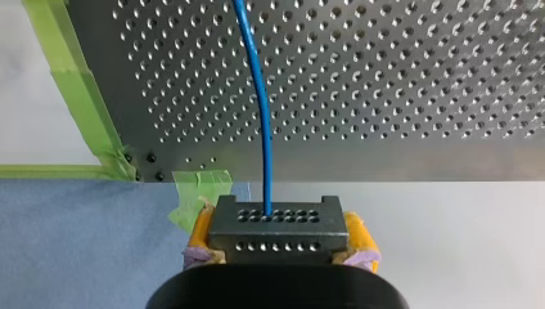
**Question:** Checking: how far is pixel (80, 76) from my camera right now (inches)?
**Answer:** 15.3

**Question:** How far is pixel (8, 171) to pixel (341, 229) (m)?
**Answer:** 0.536

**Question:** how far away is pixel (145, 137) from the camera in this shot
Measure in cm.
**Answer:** 43.4

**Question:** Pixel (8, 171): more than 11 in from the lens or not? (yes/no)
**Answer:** yes

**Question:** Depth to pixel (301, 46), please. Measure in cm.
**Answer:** 34.8

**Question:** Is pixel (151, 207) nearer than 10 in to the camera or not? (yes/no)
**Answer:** no

